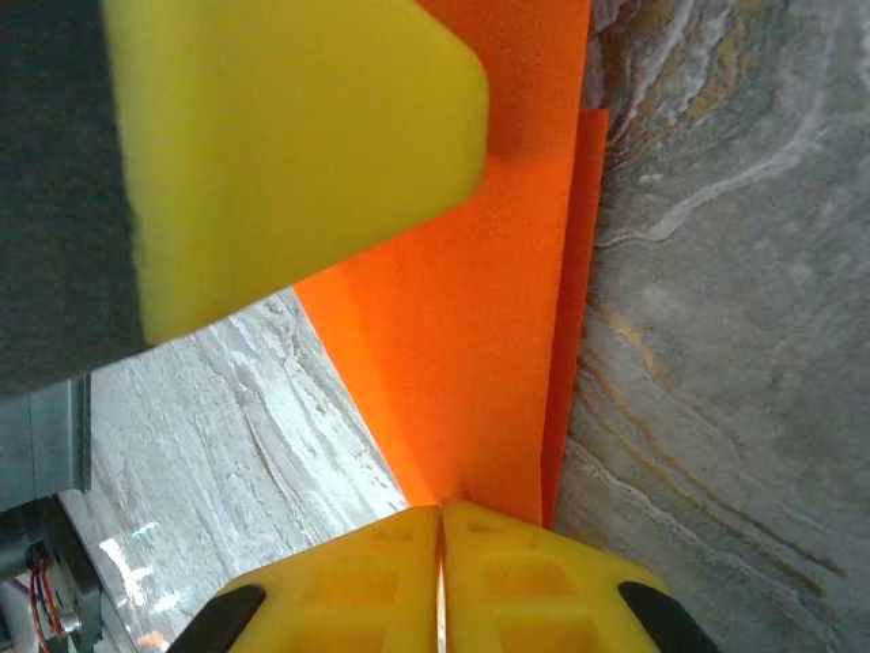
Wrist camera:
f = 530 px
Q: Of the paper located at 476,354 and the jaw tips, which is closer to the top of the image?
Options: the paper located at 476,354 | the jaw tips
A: the paper located at 476,354
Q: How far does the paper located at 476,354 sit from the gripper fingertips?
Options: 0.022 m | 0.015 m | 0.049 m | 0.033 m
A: 0.033 m
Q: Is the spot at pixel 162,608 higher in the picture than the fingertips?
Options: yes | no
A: no
